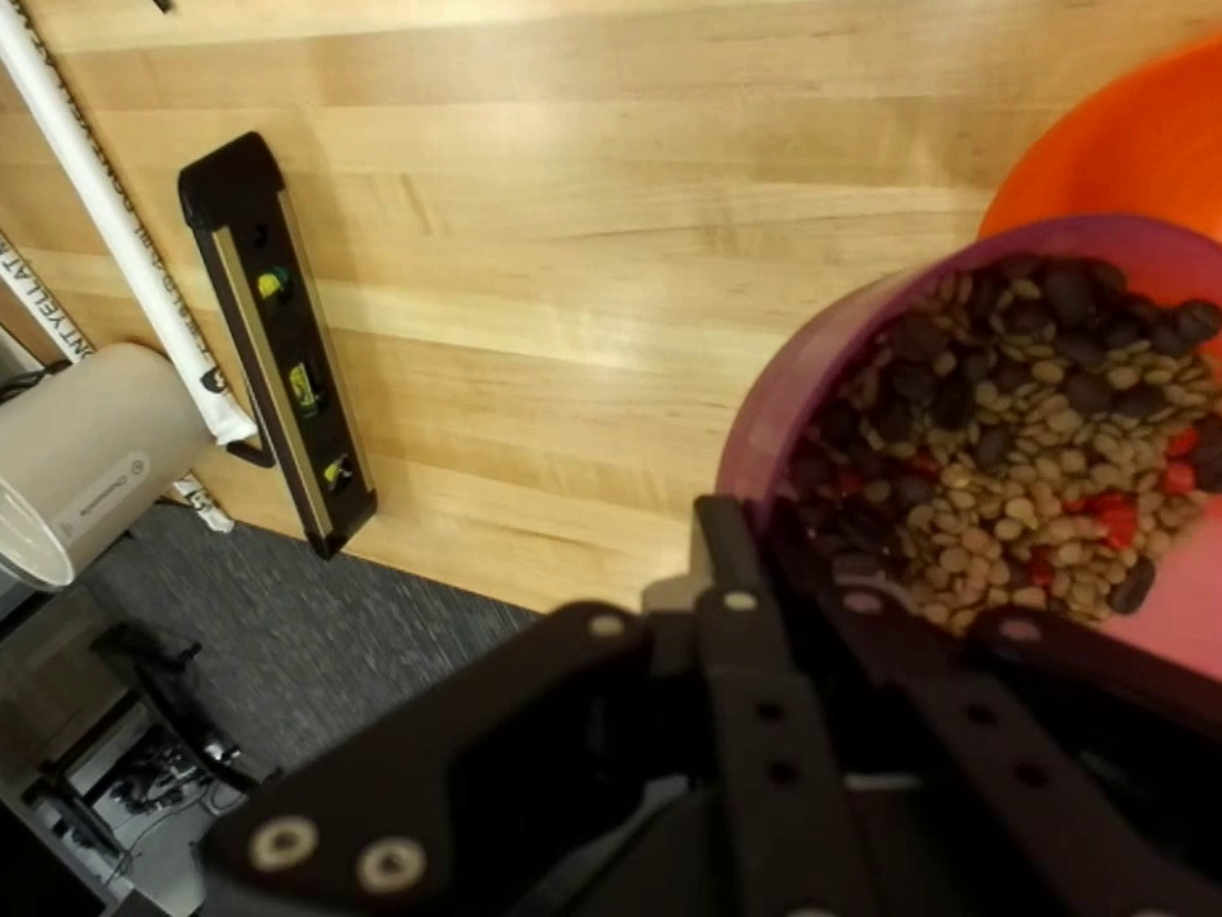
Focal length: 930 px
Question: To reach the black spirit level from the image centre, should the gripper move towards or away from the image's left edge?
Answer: Towards.

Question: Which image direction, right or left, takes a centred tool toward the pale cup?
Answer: Left.

